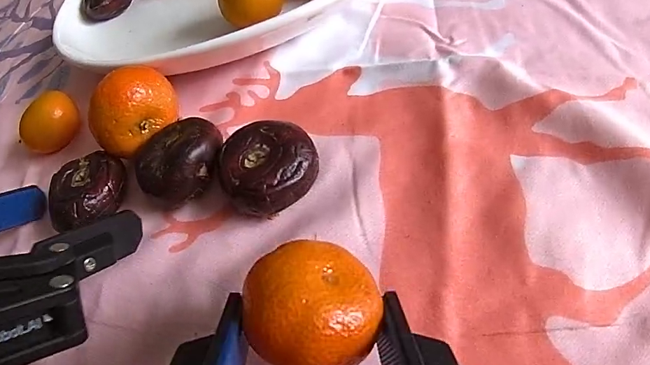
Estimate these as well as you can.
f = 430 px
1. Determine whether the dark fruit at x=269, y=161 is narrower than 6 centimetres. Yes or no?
yes
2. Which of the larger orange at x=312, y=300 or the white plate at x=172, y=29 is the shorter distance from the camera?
larger orange
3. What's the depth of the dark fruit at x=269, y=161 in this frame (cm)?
16
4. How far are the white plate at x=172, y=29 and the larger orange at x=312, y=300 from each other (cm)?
23
